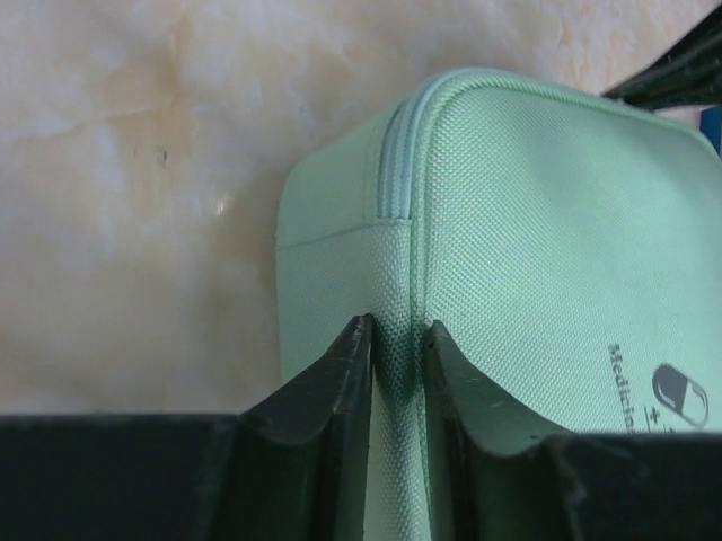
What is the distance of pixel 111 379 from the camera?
0.572 feet

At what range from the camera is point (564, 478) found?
0.030 metres

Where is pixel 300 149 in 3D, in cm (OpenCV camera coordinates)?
(-2.6, -5.4, 22.0)

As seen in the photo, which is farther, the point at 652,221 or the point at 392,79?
the point at 392,79

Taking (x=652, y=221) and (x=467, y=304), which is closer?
(x=467, y=304)

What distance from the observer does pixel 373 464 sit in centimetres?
13.2

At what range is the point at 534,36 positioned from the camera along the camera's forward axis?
319 millimetres

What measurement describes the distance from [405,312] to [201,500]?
0.345ft

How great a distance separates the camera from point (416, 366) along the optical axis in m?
0.133

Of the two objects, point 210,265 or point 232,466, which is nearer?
point 232,466

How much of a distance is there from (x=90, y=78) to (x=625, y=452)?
0.202m

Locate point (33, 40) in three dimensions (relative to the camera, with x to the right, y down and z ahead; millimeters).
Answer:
(-109, -77, 170)

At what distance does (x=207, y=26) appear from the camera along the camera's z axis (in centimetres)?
20.1

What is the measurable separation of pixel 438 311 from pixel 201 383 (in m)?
0.102

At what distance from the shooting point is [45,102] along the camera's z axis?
6.70 inches

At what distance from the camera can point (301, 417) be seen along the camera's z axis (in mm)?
77

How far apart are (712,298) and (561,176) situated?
0.110 meters

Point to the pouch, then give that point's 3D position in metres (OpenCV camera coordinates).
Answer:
(563, 224), at (0.073, -0.016, 0.170)
